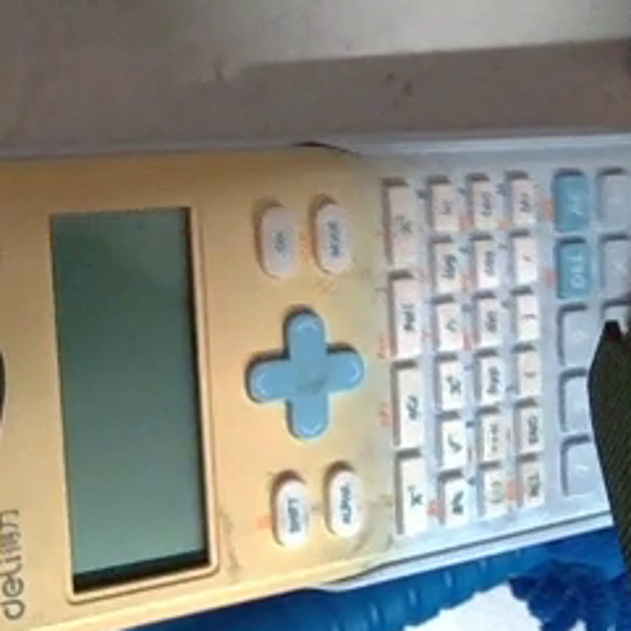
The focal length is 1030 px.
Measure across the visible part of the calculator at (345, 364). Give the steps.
Actual size ≈ 7.9 cm
Edge pixels: (332, 143), (358, 582)
Size in pixels = √((358 − 332)² + (582 − 143)²) = 440 px
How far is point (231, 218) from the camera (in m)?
0.17
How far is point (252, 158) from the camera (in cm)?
16.8
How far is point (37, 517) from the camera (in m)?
0.16
